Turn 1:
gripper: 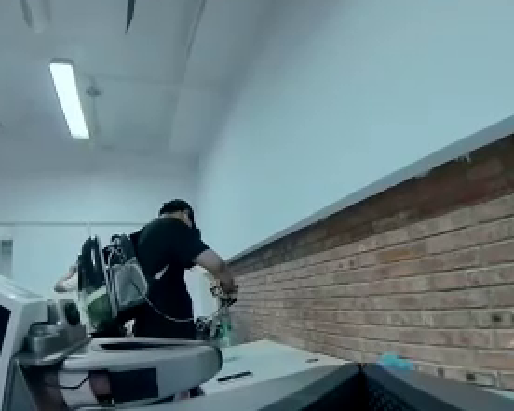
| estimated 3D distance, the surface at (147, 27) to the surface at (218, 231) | 72.6 inches |
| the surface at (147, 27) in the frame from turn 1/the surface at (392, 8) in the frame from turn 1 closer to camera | The surface at (392, 8) in the frame from turn 1 |
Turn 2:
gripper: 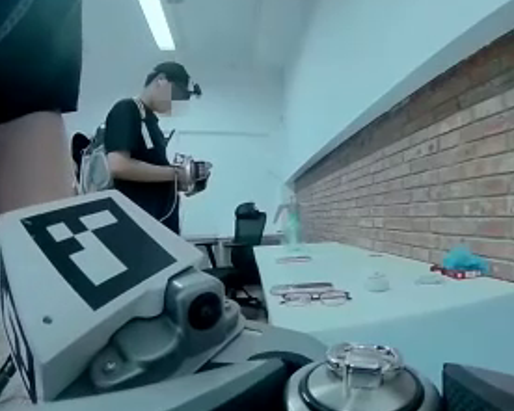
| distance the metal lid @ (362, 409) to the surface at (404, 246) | 43.4 inches |
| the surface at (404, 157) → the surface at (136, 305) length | 44.2 inches |
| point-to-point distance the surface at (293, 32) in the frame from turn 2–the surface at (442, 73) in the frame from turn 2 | 111.5 inches |
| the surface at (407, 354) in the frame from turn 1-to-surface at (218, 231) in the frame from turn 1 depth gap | 81.1 inches |
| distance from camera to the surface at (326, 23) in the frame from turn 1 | 43.7 inches |
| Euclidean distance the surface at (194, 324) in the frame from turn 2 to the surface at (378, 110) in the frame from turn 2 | 47.4 inches |
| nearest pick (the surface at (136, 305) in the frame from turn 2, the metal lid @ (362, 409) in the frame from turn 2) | The metal lid @ (362, 409) in the frame from turn 2 |
